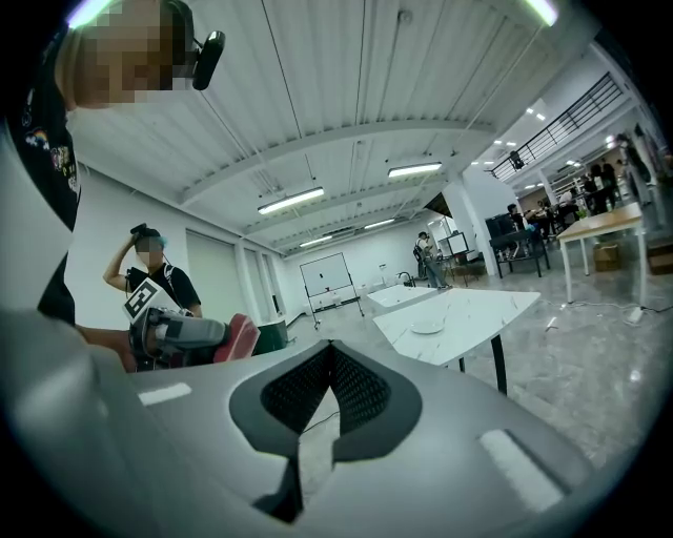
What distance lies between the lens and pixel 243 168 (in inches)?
67.70

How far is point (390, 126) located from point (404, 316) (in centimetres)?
236.2

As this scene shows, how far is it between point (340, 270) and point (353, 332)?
1.78m

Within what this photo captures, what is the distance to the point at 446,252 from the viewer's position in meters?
3.58

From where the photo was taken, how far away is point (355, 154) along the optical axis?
7.699 ft

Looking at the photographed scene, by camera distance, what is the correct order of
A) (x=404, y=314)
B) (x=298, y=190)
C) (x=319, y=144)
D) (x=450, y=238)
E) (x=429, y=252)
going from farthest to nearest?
1. (x=429, y=252)
2. (x=450, y=238)
3. (x=298, y=190)
4. (x=319, y=144)
5. (x=404, y=314)

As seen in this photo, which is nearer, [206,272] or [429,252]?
[206,272]

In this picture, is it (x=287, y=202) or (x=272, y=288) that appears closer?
(x=287, y=202)

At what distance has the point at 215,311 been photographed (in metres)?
2.66

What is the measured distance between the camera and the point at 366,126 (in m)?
1.70

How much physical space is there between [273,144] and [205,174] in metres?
1.06

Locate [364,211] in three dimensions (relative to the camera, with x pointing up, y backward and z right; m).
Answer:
(1.715, -4.927, 0.928)

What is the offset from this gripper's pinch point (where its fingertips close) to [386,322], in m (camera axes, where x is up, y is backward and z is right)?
(-0.309, -0.839, 0.328)

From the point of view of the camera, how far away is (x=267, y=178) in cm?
228.5

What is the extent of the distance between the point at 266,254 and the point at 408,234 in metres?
4.83

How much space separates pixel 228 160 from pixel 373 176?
9.042 feet

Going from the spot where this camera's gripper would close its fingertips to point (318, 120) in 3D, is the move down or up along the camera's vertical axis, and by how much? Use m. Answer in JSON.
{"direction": "up", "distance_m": 1.800}

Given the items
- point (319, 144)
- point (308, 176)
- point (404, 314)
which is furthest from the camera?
point (308, 176)

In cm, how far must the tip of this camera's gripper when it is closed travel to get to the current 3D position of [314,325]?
439.8

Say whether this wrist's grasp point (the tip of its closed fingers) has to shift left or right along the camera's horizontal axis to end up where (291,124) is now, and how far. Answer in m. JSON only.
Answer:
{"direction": "left", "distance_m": 0.511}

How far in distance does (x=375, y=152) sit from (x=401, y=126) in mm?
734

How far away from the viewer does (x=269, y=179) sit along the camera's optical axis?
2334mm

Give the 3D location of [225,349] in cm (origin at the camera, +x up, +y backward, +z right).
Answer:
(-8.8, -13.5, -11.5)

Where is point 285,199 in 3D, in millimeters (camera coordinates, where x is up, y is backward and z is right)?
(1135, -2558, -862)

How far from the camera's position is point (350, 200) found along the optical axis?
3.70 meters

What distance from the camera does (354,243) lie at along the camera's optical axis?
16.741ft

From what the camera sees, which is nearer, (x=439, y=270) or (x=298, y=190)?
(x=298, y=190)
